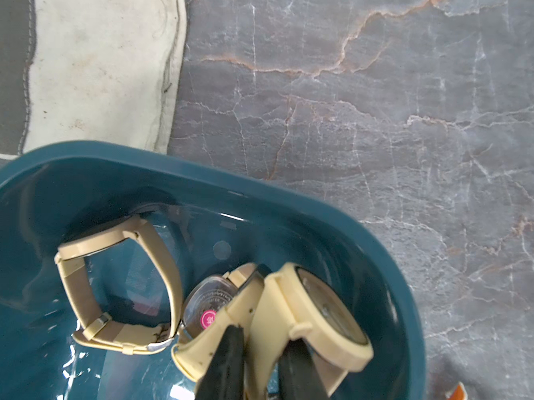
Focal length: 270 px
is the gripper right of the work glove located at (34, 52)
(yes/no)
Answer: yes
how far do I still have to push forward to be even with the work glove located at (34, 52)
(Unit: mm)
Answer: Approx. 112 mm.
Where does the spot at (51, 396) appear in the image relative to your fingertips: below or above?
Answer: Below.
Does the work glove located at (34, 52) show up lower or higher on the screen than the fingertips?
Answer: Higher.
